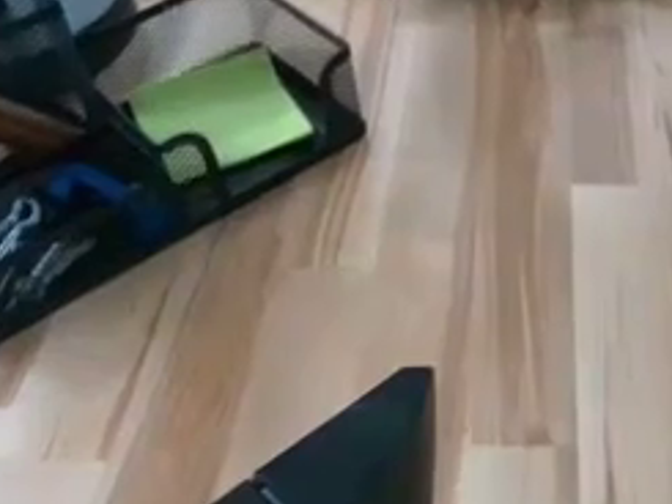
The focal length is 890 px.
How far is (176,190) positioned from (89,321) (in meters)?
0.07

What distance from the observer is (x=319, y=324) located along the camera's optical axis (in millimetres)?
389

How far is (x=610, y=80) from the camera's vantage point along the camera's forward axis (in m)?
0.47

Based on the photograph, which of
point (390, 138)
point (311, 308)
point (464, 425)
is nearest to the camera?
point (464, 425)

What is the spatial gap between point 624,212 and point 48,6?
0.870 ft

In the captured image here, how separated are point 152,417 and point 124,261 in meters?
0.09

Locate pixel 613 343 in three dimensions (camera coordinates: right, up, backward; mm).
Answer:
(115, -38, -355)

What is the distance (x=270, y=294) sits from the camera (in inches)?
15.95

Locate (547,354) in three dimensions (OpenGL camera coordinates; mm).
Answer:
(87, -42, -357)

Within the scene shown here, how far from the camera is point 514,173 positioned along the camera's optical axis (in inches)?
17.10

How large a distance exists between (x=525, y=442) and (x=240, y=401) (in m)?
0.12

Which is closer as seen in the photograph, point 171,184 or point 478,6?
point 171,184

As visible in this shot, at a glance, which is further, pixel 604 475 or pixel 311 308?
pixel 311 308

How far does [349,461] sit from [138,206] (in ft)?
1.18

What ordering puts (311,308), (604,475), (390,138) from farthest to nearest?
(390,138) > (311,308) > (604,475)

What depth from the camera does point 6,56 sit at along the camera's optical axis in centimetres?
41.0

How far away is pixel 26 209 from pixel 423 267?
0.17 meters

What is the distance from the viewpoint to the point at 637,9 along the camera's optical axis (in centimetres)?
51.9

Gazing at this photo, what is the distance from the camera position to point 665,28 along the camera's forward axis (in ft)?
1.65

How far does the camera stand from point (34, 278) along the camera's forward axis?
411mm

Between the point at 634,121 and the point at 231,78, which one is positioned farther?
the point at 231,78

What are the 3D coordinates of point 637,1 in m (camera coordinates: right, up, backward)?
(0.185, 0.155, -0.524)

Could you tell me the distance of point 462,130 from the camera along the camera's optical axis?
464mm
